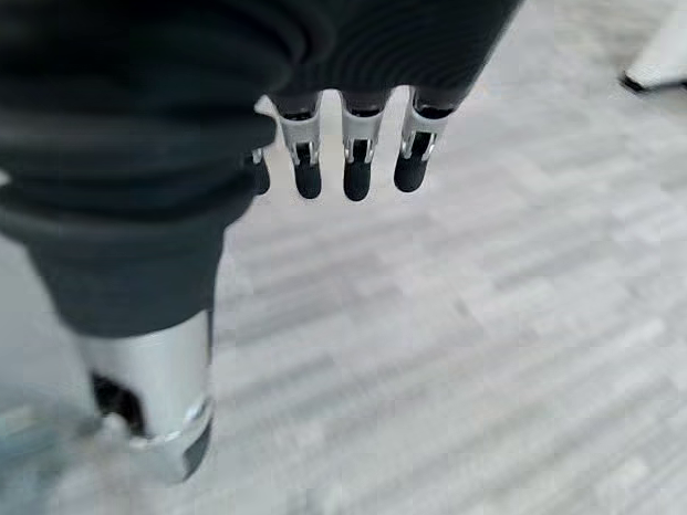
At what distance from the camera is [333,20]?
6.5 centimetres

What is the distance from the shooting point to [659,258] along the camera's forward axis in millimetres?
964

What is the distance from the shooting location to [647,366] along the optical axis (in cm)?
75.8

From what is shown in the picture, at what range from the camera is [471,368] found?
708mm

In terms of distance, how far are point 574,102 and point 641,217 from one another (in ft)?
2.074

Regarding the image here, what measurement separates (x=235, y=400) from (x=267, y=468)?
0.124 metres

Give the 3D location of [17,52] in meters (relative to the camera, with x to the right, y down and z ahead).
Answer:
(-0.043, -0.027, 0.044)

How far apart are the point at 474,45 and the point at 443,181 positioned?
1.027 m

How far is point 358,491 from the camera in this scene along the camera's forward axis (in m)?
0.553

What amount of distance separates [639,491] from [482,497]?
28.9cm

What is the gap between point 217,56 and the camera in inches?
2.19

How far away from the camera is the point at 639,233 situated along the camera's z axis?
3.324 feet

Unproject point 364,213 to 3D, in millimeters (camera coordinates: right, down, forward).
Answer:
(55, -114, 931)

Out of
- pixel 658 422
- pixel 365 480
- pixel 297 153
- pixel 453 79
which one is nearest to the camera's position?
pixel 453 79

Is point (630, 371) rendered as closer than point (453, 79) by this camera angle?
No

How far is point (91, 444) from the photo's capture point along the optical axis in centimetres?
53.0

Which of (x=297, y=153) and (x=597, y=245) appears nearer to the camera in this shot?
(x=297, y=153)

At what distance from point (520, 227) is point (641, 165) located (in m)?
0.607

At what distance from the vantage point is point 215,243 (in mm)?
77

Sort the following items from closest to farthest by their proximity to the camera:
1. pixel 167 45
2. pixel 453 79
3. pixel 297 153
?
pixel 167 45, pixel 453 79, pixel 297 153

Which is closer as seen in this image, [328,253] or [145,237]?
[145,237]

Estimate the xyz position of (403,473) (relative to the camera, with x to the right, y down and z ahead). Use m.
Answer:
(0.101, 0.366, 0.578)

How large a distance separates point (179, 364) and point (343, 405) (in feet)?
1.960
